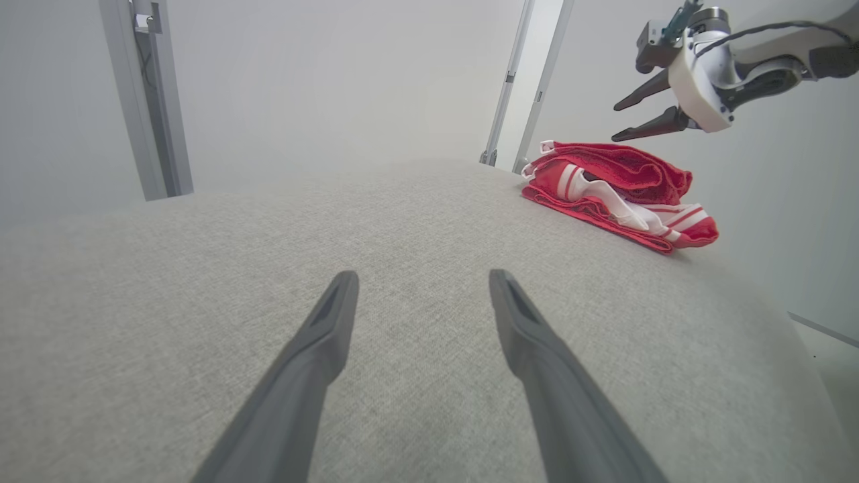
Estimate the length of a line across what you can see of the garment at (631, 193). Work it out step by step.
Physical span ≈ 17.1 cm
Edges: (541, 157), (715, 227)
Span in the image = √((715 - 541)² + (227 - 157)²) = 188 px
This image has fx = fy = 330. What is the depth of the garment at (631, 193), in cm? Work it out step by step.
Depth = focal length · physical span / span in the image = 330 · 17.1 / 188 = 30.0 cm
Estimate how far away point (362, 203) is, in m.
0.27
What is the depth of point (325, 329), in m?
0.08
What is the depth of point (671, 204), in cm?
30.7
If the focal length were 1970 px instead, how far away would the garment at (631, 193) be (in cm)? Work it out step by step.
Depth = focal length · physical span / span in the image = 1970 · 17.1 / 188 = 179.2 cm
